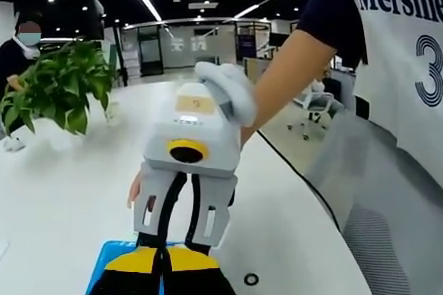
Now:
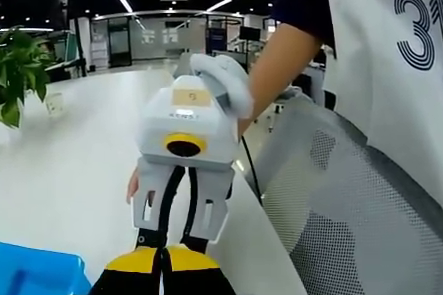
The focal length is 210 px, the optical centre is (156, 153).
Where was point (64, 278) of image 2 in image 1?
hidden
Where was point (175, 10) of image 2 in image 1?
[203, 18]
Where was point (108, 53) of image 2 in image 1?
[139, 62]
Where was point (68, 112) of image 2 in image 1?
[124, 121]
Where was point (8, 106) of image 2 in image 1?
[76, 113]
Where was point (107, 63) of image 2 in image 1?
[139, 72]
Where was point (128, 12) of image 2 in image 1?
[157, 21]
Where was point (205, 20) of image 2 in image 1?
[233, 27]
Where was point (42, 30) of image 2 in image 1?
[71, 40]
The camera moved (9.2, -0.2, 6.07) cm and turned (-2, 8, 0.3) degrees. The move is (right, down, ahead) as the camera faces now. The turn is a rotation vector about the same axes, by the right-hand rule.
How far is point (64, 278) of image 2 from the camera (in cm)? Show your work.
Match in image 1: hidden, so can't triangulate
Estimated depth ~ 18.9 cm
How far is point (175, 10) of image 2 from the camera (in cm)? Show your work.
Match in image 1: (203, 18)
Lens distortion: too large to triangulate
Estimated depth ~ 459.7 cm
